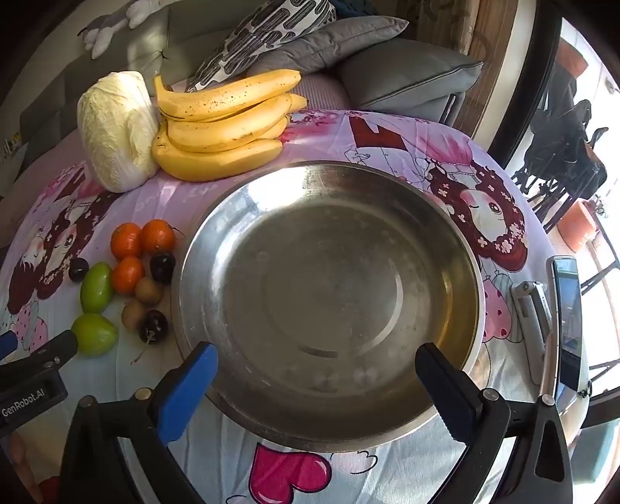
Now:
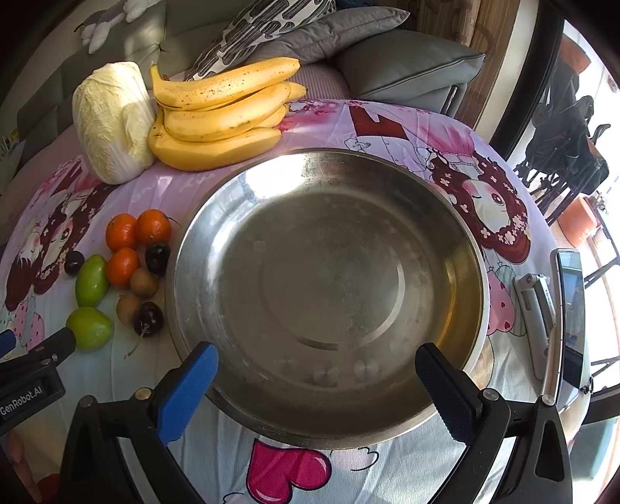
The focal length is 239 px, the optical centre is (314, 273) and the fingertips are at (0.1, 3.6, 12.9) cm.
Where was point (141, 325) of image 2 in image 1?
[146, 332]
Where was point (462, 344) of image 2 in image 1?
[458, 350]
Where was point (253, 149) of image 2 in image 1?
[255, 160]
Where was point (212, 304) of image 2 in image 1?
[216, 313]
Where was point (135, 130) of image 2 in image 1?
[139, 140]
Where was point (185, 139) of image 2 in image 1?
[188, 150]
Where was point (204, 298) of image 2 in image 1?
[208, 307]
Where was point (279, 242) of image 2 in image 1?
[281, 253]
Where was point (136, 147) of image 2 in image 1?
[140, 156]
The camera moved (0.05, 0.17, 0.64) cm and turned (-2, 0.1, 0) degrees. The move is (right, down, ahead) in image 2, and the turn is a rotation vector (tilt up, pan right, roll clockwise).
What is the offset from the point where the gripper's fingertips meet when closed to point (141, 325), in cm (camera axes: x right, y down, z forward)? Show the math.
Match in image 1: (146, 332)
Lens distortion: too large to triangulate
Estimated depth ~ 13.7 cm
Right of the camera ~ -12.6 cm
Down from the camera ~ 3.8 cm
From the fingertips = (right, down, depth) - fingertips = (-12.6, 3.8, 13.7) - (0.1, 3.6, 12.9) = (-12.7, 0.2, 0.8) cm
Between the fingers? no
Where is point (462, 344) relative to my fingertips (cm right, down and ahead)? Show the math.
Match in image 1: (458, 350)
Lens distortion: too large to triangulate
Estimated depth ~ 13.5 cm
Right of the camera ~ 10.1 cm
Down from the camera ~ 4.8 cm
From the fingertips = (right, down, depth) - fingertips = (10.1, 4.8, 13.5) - (0.1, 3.6, 12.9) = (10.0, 1.2, 0.6) cm
Between the fingers? no
